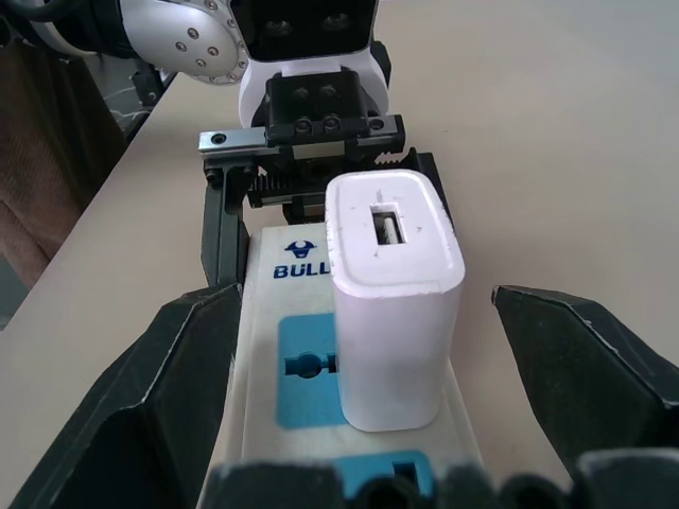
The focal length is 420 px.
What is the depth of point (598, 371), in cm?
6.8
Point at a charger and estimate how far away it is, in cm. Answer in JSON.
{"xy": [389, 309], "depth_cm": 7.2}
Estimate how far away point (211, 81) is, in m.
0.255
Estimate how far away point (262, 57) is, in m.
0.142
